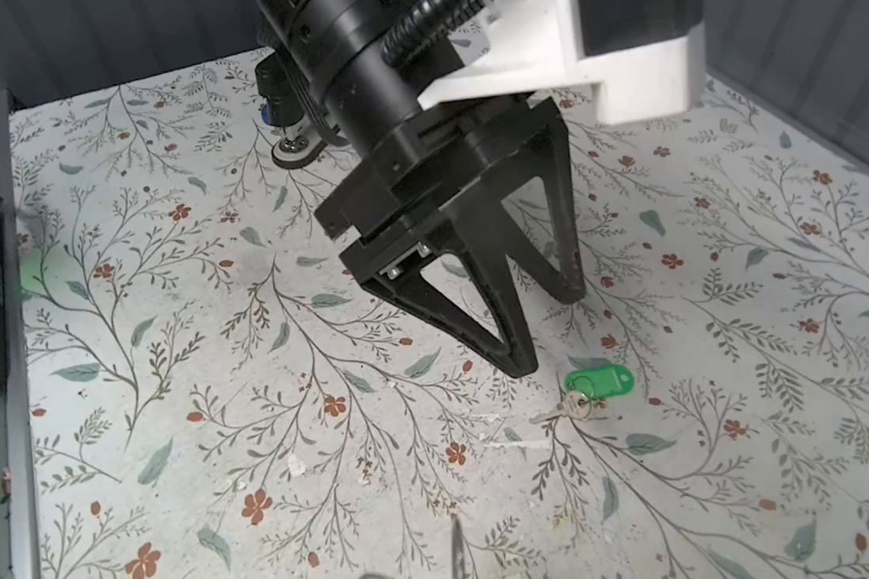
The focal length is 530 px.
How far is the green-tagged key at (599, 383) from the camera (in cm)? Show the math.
Real size ≈ 5.0 cm
Endpoints: (566, 389), (634, 377)
Apparent size = √((634 - 566)² + (389 - 377)²) = 69 px
Depth = focal length × real size / apparent size = 530 × 5.0 / 69 = 38.4 cm
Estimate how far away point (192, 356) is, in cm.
38.1
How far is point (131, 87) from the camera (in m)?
0.594
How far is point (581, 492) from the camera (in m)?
0.321
